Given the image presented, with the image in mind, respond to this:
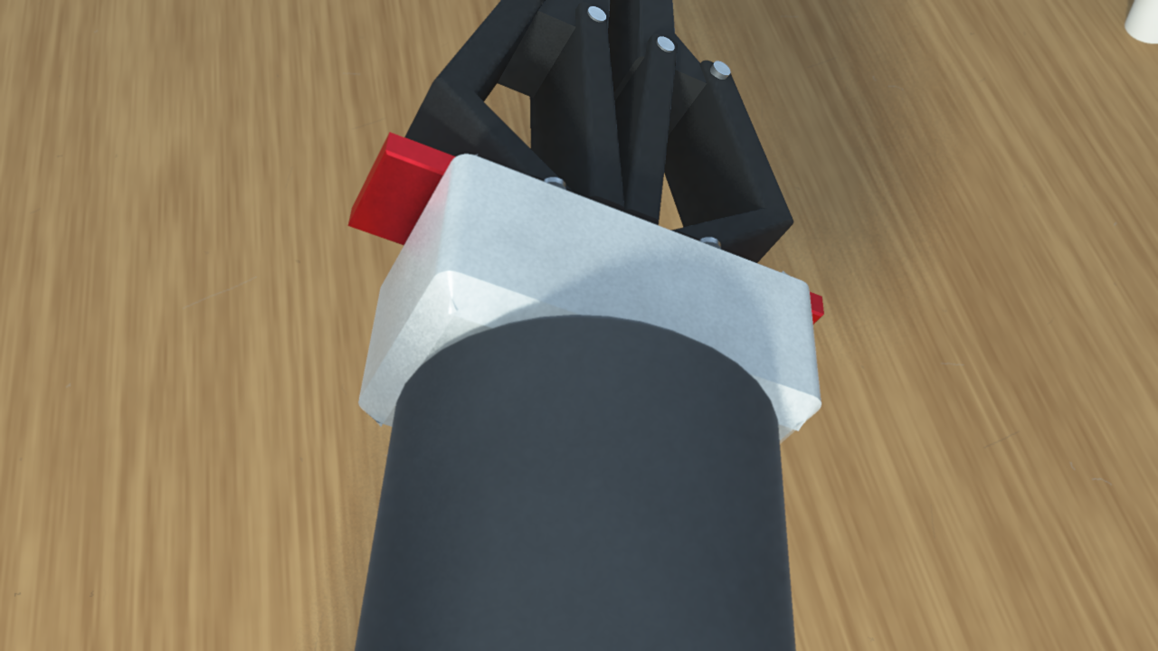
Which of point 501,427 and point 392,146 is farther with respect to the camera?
point 392,146

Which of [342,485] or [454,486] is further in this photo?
[342,485]

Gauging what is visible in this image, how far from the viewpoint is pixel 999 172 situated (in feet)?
2.229

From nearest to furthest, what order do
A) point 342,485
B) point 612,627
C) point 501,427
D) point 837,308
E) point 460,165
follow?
point 612,627 → point 501,427 → point 460,165 → point 342,485 → point 837,308

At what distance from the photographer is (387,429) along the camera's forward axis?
1.898 feet

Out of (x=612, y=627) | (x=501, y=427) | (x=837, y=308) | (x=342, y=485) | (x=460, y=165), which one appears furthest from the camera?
(x=837, y=308)

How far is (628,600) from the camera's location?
0.165 m

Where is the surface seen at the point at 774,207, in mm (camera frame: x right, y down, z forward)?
(43, -26, 266)

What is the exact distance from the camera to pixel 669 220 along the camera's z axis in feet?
2.162

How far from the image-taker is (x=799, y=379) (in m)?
0.223

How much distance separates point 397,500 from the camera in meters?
0.191

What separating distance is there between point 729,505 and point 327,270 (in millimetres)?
485

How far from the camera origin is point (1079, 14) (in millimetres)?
763

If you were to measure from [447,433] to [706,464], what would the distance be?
0.040 meters

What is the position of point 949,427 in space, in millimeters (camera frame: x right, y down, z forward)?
(175, 48, 577)

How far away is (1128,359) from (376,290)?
37.8 cm

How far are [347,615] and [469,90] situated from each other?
13.22 inches

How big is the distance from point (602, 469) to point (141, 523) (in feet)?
1.402

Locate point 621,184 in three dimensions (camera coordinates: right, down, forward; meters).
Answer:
(0.008, -0.028, 0.245)

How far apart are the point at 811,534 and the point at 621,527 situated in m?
0.389

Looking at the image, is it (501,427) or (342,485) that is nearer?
(501,427)

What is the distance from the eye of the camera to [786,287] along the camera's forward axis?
23.7cm

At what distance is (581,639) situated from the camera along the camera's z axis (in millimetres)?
160
